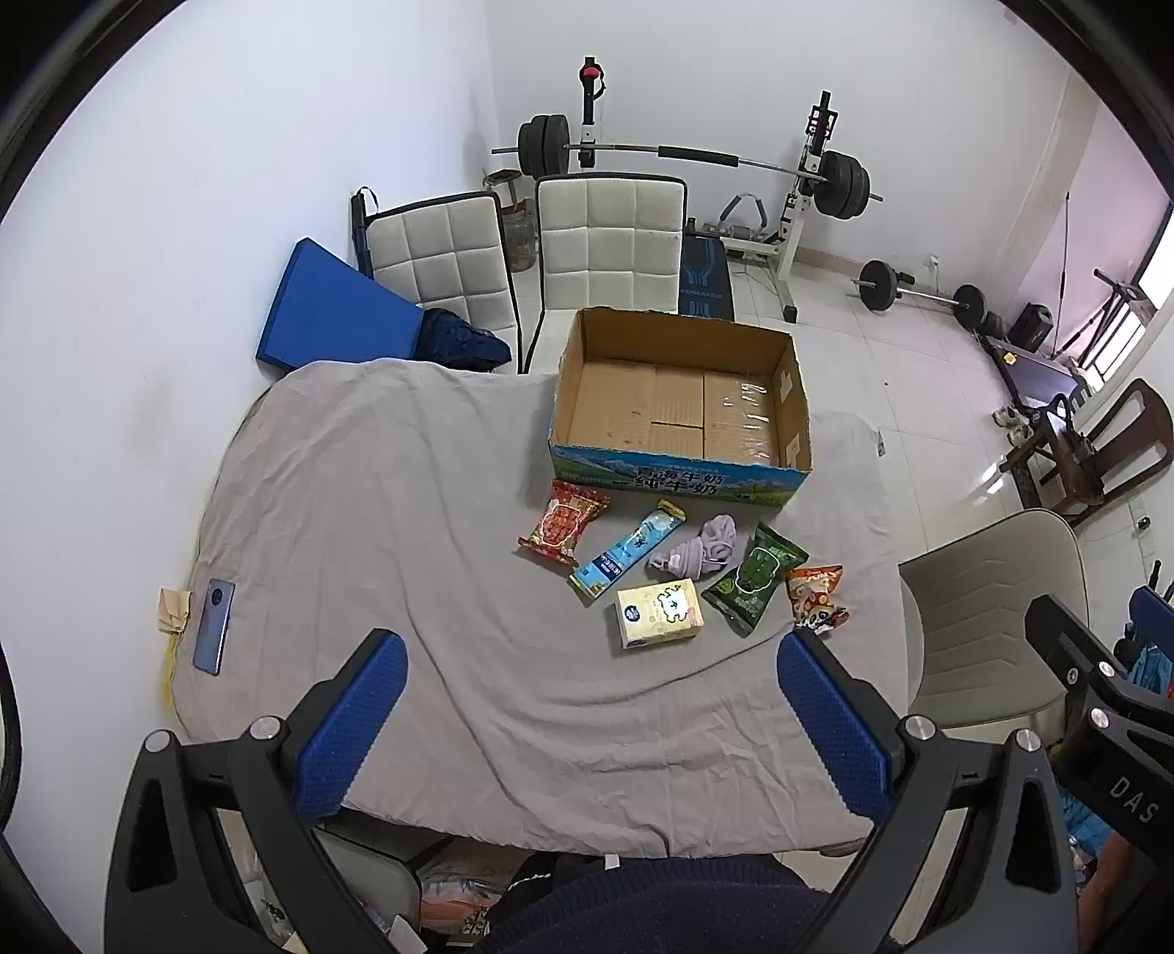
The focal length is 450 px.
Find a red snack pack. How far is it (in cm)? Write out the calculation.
Position in the image: (572, 508)
Opposite edges: (546, 556), (581, 486)
Size in pixels = sqrt((581 - 546)^2 + (556 - 486)^2) = 78 px
Physical size ≈ 8.8 cm
Depth = focal length * physical size / size in pixels = 450 * 8.8 / 78 = 50.8 cm
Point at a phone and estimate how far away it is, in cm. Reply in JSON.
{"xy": [218, 601], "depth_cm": 41.6}
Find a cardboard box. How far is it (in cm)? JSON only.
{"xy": [662, 402], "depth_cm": 55.5}
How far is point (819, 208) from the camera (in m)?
1.421
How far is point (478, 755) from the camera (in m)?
0.366
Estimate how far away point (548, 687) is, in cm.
40.3
